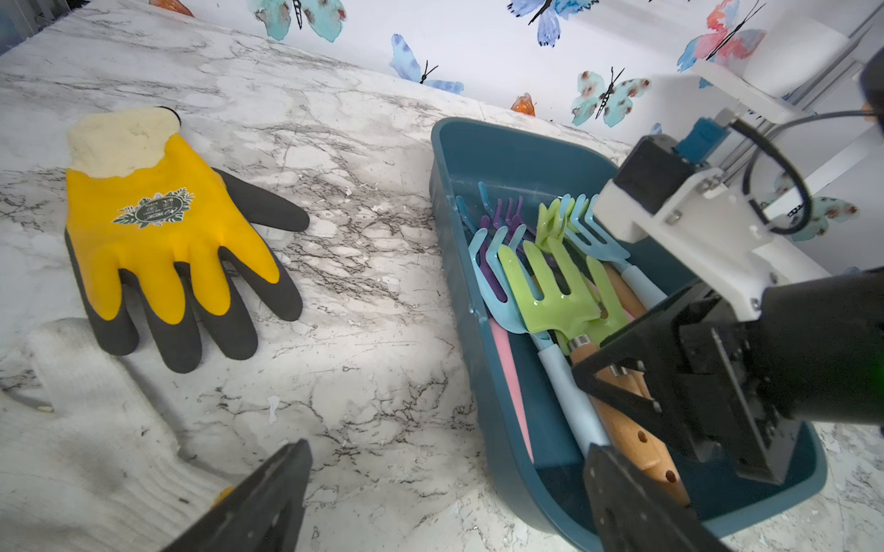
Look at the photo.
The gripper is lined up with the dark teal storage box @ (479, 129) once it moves 1.4 inches to the right and 2.9 inches up.
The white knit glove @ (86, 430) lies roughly 7.4 inches from the fingertips.
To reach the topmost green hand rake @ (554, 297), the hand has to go right.
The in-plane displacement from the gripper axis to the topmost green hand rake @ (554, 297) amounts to 3.7 inches to the right and 1.7 inches down.
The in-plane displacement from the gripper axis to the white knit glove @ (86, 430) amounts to 7.0 inches to the left and 1.7 inches down.
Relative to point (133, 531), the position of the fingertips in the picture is higher.
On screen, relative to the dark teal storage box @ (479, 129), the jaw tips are lower.
